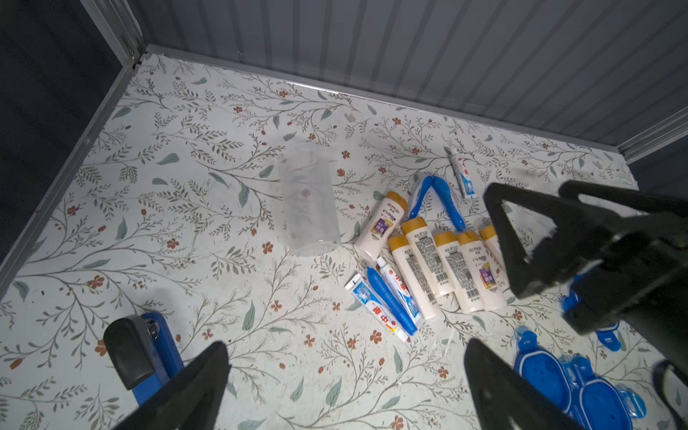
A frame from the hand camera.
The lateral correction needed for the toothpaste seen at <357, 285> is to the right.
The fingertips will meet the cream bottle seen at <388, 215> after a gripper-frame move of 74 mm to the right, 89 mm down and 284 mm forward.
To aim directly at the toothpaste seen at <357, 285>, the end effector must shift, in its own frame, down.
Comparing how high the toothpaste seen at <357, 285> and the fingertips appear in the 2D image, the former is higher.
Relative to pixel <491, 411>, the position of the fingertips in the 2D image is higher.
